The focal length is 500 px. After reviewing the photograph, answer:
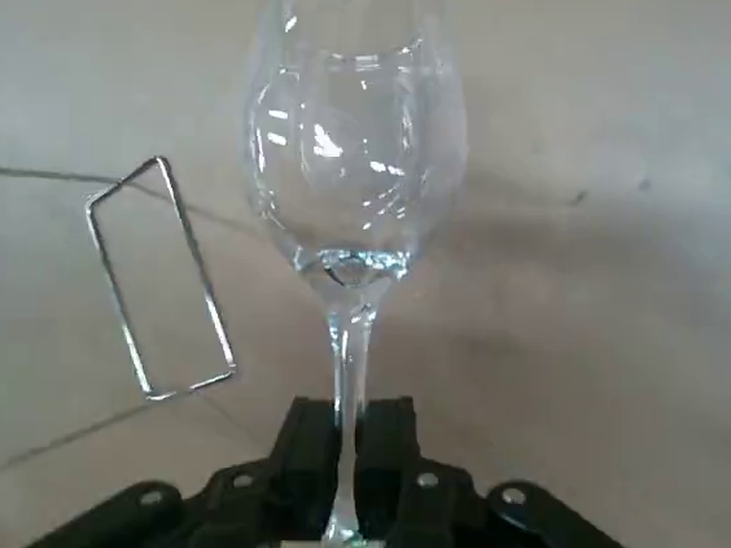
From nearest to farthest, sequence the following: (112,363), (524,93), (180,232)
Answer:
(524,93), (180,232), (112,363)

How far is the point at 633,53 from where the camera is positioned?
0.836 feet

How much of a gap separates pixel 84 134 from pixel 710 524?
567 millimetres

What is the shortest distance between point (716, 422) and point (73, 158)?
55.7cm

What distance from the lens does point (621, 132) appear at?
26.3 centimetres

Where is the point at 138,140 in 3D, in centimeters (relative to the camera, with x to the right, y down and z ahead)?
(-19.9, -11.7, 44.4)

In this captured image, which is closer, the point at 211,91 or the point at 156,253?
the point at 211,91

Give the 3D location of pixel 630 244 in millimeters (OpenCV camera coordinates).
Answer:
(145, -16, 268)

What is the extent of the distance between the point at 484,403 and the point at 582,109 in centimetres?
18.7

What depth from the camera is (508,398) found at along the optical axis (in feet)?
1.02

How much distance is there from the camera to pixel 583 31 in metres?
0.27

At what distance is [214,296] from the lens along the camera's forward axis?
423mm

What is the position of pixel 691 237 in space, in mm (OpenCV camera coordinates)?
(170, -19, 253)

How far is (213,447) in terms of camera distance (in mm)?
447

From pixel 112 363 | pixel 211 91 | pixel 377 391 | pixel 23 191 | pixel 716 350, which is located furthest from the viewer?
pixel 23 191

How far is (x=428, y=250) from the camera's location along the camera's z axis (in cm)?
32.6

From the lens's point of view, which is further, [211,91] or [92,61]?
[92,61]

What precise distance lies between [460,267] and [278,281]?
0.15m

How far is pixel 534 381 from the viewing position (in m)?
0.30

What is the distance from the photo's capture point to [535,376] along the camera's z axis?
0.991 feet

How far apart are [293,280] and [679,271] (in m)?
0.25

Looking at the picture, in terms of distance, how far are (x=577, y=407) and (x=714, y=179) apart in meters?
0.14

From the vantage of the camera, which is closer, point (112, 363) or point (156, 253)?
point (156, 253)
